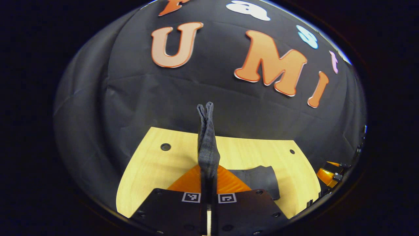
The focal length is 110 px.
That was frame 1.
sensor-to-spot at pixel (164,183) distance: 32.1 cm
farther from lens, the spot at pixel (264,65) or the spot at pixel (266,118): the spot at pixel (266,118)
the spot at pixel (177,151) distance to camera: 49.3 cm
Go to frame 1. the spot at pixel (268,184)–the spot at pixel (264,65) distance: 56.2 cm
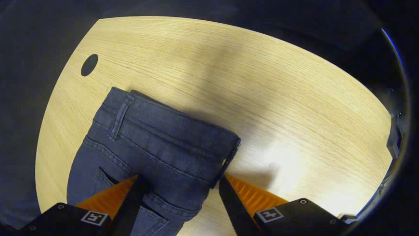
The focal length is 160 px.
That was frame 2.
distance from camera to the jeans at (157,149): 15.2 cm
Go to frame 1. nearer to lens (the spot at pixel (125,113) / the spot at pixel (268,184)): the spot at pixel (268,184)
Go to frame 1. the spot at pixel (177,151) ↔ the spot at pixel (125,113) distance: 45.5 cm
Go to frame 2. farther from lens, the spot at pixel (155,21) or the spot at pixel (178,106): the spot at pixel (155,21)
